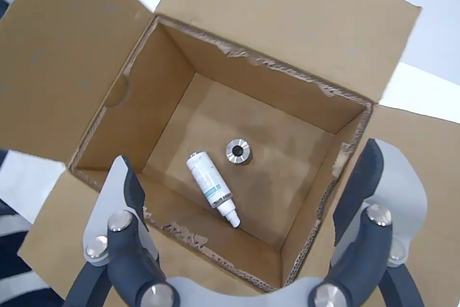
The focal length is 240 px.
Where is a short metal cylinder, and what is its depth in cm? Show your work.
Position in the image: (239, 152)
Edges: (225, 151), (251, 151)
Apparent size = 251 − 225 = 26 px
True size ≈ 4.2 cm
Distance = focal length × true size / apparent size = 240 × 4.2 / 26 = 38.8 cm
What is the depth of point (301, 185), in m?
0.41
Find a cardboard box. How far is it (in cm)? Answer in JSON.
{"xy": [275, 51], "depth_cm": 29.0}
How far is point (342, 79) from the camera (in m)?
0.27
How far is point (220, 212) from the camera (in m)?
0.39
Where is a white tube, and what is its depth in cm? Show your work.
Position in the image: (202, 168)
Edges: (193, 153), (237, 226)
Apparent size = √((237 − 193)² + (226 − 153)²) = 85 px
True size ≈ 13.8 cm
Distance = focal length × true size / apparent size = 240 × 13.8 / 85 = 39.0 cm
